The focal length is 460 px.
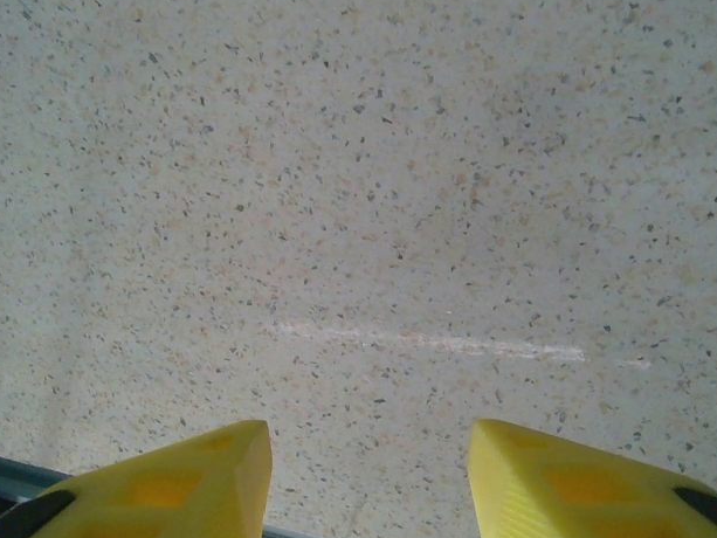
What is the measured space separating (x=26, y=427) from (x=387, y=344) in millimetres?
281

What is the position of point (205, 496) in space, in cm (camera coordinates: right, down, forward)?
(-2.1, 3.1, 6.2)

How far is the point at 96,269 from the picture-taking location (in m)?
0.25

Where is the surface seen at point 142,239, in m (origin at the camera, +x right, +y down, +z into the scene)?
(-0.110, -0.015, 0.233)

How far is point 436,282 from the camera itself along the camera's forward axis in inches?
7.46

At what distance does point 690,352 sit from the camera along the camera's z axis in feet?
0.54

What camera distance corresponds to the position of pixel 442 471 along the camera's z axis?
0.711ft

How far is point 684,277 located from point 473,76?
0.10m

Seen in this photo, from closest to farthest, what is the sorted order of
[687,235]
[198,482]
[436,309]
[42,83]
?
1. [198,482]
2. [687,235]
3. [436,309]
4. [42,83]

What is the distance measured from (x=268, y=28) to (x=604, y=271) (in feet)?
0.52

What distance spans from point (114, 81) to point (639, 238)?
0.757 ft

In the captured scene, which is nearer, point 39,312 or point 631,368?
point 631,368

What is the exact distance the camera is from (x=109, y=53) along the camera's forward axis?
20.7 centimetres

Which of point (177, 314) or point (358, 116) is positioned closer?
point (358, 116)

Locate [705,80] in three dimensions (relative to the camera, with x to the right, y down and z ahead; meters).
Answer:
(0.108, -0.059, 0.141)

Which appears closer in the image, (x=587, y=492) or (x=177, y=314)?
(x=587, y=492)

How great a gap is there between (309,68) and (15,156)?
0.582 ft

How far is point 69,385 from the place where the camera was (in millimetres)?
288

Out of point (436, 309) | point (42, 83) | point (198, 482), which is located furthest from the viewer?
point (42, 83)

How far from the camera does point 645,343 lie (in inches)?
6.69

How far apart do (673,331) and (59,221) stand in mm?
295

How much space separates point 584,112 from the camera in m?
0.15

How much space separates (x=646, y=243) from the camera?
0.525 ft
